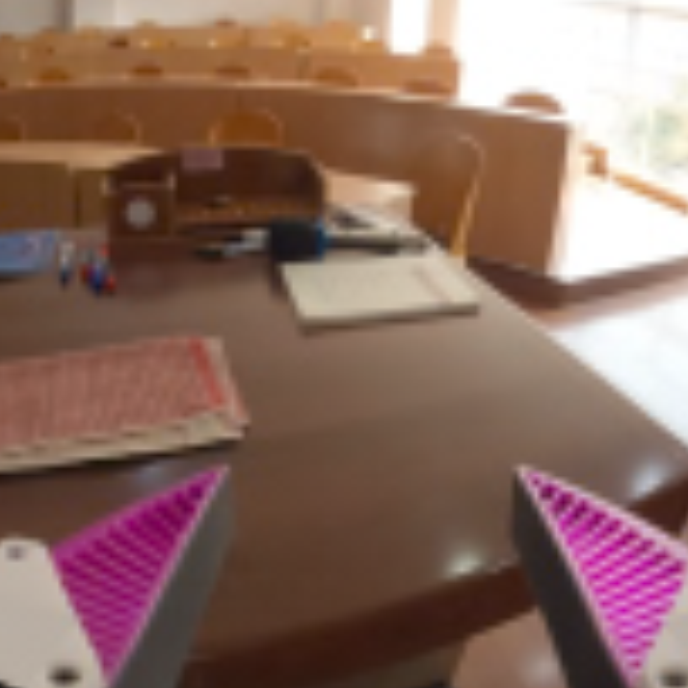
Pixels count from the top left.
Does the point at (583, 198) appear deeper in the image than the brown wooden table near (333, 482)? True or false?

true

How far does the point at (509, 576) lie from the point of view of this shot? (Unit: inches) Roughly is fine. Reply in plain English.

Measured from the camera, the point at (509, 576) is 18 inches away.

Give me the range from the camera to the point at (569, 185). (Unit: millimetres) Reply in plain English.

Relative to the camera, the point at (569, 185) sits at a depth of 2762 millimetres.

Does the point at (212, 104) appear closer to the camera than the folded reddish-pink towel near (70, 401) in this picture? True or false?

false

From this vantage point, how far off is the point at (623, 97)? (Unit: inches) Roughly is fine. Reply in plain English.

The point at (623, 97) is at a depth of 176 inches.

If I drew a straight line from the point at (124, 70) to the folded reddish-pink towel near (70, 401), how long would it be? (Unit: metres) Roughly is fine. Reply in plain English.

The segment joining the point at (124, 70) and the folded reddish-pink towel near (70, 401) has a length of 4.34 metres.

